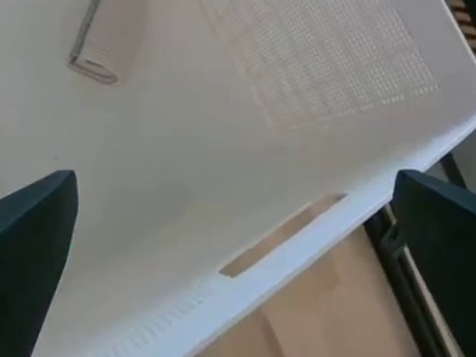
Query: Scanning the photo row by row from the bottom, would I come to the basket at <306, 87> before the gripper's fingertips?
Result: no
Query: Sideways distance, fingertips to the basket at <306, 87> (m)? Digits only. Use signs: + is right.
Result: 0.072
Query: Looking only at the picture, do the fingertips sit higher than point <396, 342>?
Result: yes
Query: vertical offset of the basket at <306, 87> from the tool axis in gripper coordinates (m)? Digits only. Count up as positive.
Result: -0.053
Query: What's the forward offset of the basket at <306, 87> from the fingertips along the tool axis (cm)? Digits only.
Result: 27.0
